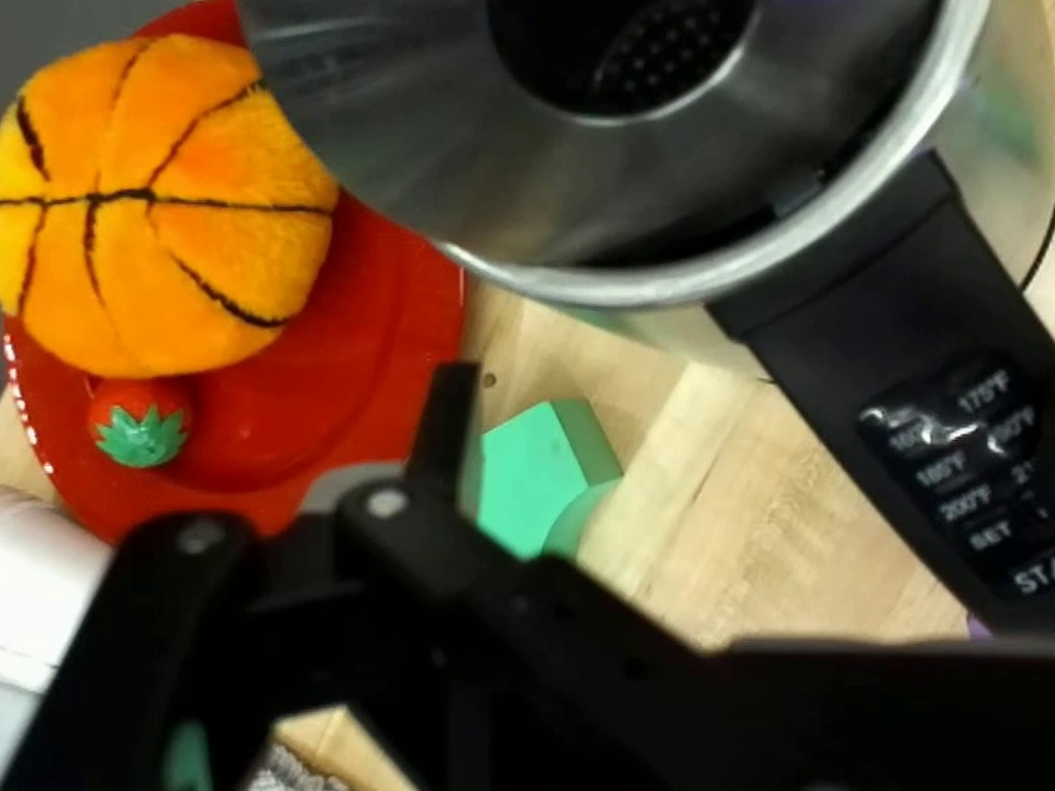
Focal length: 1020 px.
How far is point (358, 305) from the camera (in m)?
0.434
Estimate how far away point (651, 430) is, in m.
0.390
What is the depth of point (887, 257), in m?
0.155
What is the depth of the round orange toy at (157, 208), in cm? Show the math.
Physical span ≈ 13.1 cm
Edges: (141, 40), (173, 374)
Span in pixels = √((173 − 141)² + (374 − 40)²) = 336 px
Depth = focal length × physical span / span in pixels = 1020 × 13.1 / 336 = 39.8 cm
